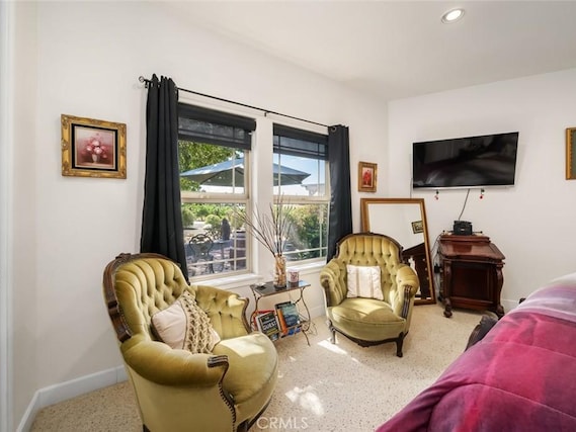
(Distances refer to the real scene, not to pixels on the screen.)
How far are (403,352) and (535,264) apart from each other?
213cm

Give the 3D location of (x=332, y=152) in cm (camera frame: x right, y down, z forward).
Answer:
(54, -76, 310)

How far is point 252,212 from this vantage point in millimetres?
2654

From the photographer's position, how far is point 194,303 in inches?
69.7

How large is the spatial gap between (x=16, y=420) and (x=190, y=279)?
1180 millimetres

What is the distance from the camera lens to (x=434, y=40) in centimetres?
234

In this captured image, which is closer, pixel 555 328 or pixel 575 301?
pixel 555 328

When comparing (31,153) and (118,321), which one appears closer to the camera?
(118,321)

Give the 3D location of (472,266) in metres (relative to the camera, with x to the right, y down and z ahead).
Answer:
(2.13, 0.58, 2.92)

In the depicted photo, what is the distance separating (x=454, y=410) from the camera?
27.2 inches

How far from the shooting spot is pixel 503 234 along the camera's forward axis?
3.14m

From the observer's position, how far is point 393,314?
7.09 ft

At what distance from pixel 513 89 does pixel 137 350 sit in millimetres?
4394

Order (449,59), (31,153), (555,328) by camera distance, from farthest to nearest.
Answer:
1. (449,59)
2. (31,153)
3. (555,328)

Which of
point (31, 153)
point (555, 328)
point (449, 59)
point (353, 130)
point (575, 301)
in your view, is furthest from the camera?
point (353, 130)

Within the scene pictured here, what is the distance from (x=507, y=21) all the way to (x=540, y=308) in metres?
2.28

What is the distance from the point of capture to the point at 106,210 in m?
1.93

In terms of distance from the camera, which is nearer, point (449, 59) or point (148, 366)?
point (148, 366)

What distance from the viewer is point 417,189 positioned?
12.0 feet

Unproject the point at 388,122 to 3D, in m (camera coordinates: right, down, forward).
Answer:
(1.51, -1.40, 3.87)

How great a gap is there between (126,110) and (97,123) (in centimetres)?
21

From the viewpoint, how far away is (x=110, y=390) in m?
1.90

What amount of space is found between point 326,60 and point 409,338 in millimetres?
2915
